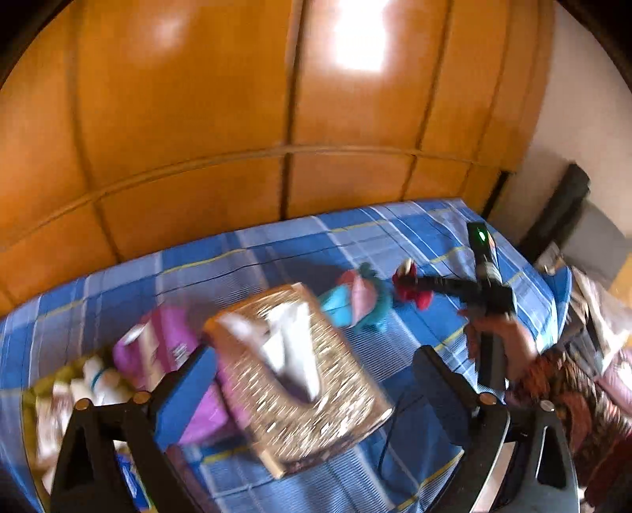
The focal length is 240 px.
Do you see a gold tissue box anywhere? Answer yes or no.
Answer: yes
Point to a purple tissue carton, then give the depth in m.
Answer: column 166, row 347, 0.149 meters
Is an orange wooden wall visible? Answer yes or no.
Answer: yes
